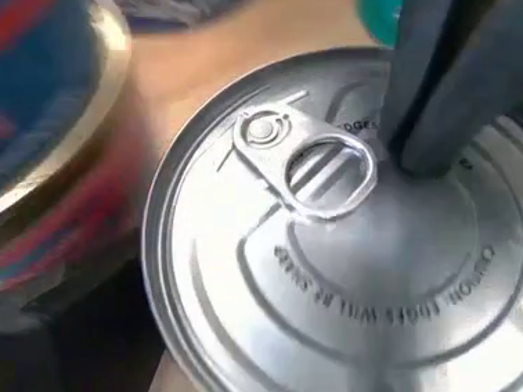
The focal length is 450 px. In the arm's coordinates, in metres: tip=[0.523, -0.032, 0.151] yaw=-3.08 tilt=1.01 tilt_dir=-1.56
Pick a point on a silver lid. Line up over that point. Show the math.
Silver lid: at (388, 256)
Spot straight below the gripper: (370, 226)
Gap right in the image ≈ -0.001 m
Gap up in the image ≈ -0.019 m
Image right, in the arm's axes = (cos(yaw), sin(yaw)) = (cos(-3.08), sin(-3.08)) = (-0.998, -0.062)
Image up, in the arm's axes = (-sin(yaw), cos(yaw)) = (0.062, -0.998)
Move = gap right × image right + gap up × image up = -0.001 × (-0.998, -0.062) + (-0.019) × (0.062, -0.998) = (0.000, 0.019) m
New position = tip + move = (0.523, -0.032) + (0.000, 0.019) = (0.523, -0.013) m
Length of the move = √(0.000² + 0.019²) = 0.019 m
Already lined up (within 0.02 m)? 0.019 < 0.02, so yes
